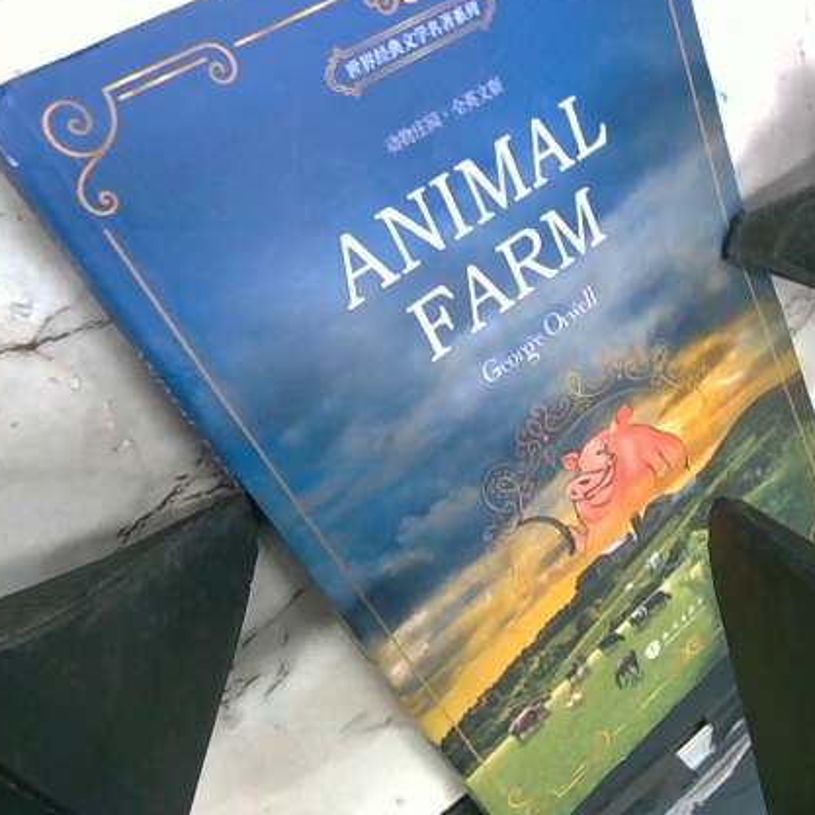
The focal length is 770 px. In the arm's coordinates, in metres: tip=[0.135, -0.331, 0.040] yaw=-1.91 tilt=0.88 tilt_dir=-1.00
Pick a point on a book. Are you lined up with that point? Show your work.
Book: pixel (397, 194)
Where the gripper would land if it went straight down: (428, 489)
Offset right in the image: about -0.005 m
Offset up in the image: about 0.061 m
Image right, in the arm's axes = (cos(yaw), sin(yaw)) = (cos(-1.91), sin(-1.91)) = (-0.333, -0.943)
Image up, in the arm's axes = (-sin(yaw), cos(yaw)) = (0.943, -0.333)
Move = offset right * image right + offset up * image up = -0.005 * (-0.333, -0.943) + 0.061 * (0.943, -0.333) = (0.059, -0.016) m
New position = tip + move = (0.135, -0.331) + (0.059, -0.016) = (0.194, -0.347) m
Distance to move = sqrt(0.059^2 + (-0.016)^2) = 0.061 m
Lined up (within 0.02 m)? 0.061 >= 0.02, so no
